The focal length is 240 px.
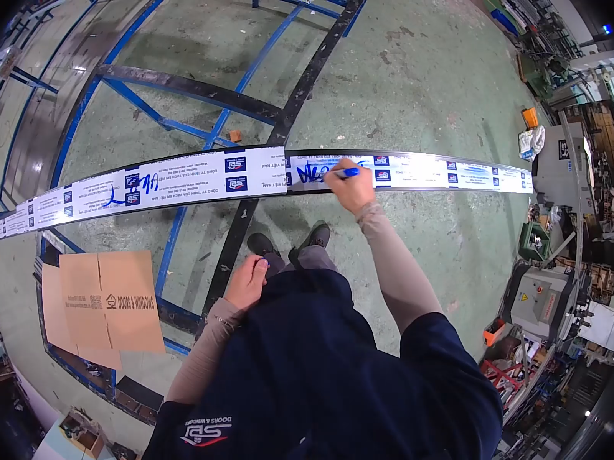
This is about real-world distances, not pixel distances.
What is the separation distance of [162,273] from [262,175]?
1034 mm

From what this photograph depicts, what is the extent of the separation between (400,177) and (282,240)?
950 millimetres

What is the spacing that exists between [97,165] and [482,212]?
3277 millimetres

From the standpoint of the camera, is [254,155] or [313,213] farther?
[313,213]

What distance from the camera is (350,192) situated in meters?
0.442

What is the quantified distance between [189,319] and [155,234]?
983mm

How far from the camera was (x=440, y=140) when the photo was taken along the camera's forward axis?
1.576m

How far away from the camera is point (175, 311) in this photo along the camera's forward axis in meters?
0.552

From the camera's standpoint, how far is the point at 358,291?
1490 millimetres

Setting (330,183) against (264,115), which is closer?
(330,183)

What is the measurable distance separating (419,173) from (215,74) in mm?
1489

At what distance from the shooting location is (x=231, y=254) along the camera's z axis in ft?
1.832

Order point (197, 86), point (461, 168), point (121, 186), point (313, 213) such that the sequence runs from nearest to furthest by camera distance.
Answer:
point (121, 186) → point (197, 86) → point (461, 168) → point (313, 213)

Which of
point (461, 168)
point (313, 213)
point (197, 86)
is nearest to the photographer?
point (197, 86)

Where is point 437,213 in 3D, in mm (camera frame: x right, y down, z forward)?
(1013, -133, 1623)

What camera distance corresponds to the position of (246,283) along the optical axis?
1.363 feet

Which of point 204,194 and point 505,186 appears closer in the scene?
point 204,194

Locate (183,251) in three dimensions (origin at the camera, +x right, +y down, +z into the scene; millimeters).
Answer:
(-763, 134, 1315)

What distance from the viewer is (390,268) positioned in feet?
1.320

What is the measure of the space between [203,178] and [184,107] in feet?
4.043

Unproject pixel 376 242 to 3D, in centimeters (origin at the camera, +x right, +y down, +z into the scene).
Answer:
(12.8, 2.3, 42.4)

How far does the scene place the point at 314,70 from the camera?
553mm

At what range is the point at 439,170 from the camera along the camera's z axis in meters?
0.587
